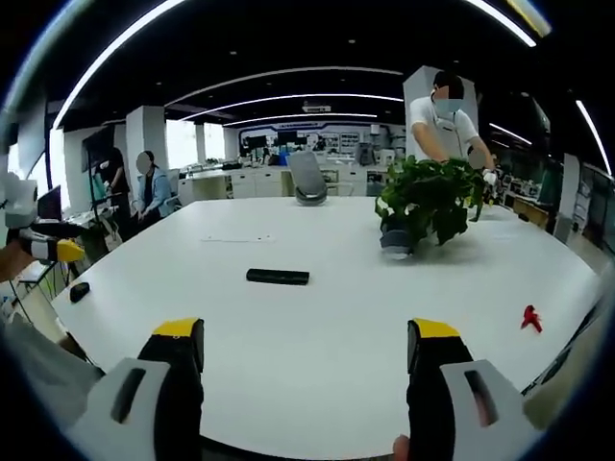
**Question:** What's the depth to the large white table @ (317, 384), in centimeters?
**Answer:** 22.5 cm

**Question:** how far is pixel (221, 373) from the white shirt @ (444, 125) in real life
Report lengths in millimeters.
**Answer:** 1487 mm

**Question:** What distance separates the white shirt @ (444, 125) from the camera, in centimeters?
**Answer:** 91.6 cm

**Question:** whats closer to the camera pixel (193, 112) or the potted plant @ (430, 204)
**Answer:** the potted plant @ (430, 204)

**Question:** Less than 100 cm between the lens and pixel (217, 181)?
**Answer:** no

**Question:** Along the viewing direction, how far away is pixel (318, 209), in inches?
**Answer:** 37.6 in

